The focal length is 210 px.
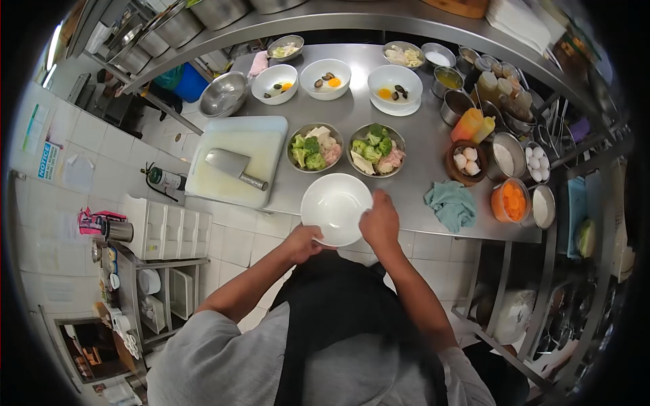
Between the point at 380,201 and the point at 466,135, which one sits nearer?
the point at 380,201

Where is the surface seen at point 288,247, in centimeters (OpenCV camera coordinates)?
(-7.9, 11.2, 46.0)

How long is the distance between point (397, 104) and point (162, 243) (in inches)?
60.06

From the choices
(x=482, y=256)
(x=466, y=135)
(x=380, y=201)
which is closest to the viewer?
(x=380, y=201)

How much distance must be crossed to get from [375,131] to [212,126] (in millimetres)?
646

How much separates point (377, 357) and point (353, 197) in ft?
1.400

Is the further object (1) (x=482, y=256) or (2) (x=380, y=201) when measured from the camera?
(1) (x=482, y=256)

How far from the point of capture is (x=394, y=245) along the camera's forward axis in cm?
42.6

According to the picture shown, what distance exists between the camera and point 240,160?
26.69 inches

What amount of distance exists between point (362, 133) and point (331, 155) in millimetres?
128

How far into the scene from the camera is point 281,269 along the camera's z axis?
45.3cm

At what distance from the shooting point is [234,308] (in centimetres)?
33.8

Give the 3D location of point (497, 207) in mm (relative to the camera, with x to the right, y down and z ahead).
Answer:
(542, 27, 477)

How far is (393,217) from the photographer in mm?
451

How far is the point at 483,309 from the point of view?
0.996m

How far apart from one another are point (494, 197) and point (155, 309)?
190.3 centimetres

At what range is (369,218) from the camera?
45.4cm

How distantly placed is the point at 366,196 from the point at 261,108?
57.0 centimetres

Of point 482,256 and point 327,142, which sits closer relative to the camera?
point 327,142

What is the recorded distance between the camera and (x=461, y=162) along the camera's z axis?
20.67 inches

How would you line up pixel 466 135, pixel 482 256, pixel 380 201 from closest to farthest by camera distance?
pixel 380 201
pixel 466 135
pixel 482 256

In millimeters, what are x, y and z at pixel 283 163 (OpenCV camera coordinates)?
(-135, -119, 696)

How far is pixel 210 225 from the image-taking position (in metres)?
1.569
